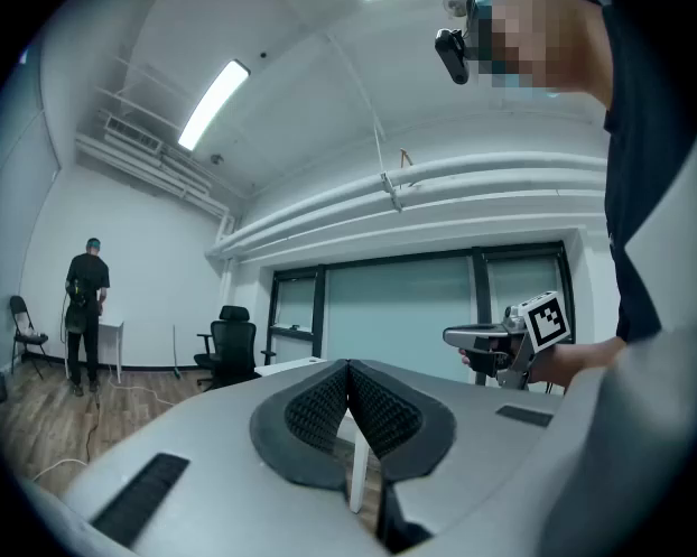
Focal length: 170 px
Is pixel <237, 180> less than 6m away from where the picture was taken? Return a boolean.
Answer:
true
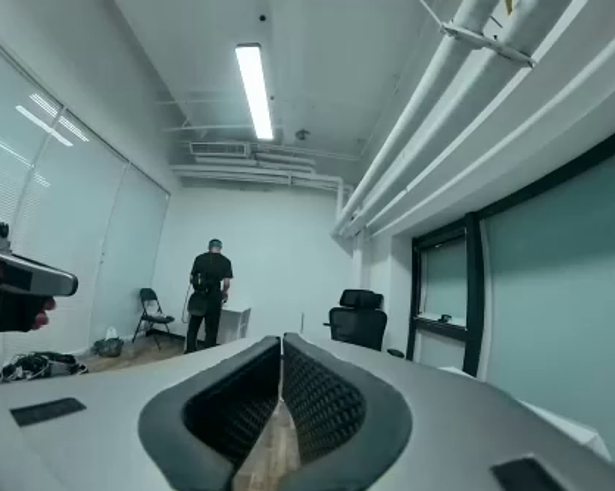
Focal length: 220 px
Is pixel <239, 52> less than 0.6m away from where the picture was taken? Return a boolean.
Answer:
false
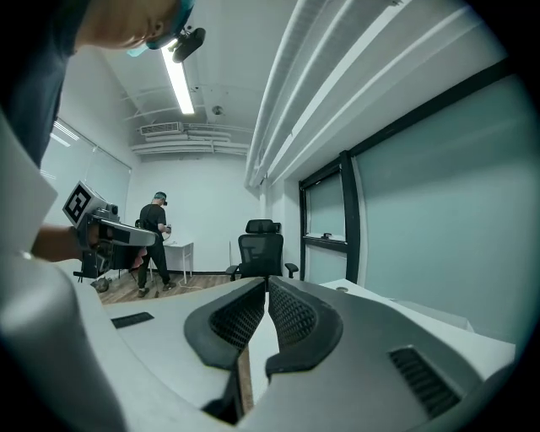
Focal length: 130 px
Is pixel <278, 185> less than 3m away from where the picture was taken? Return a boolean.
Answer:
true
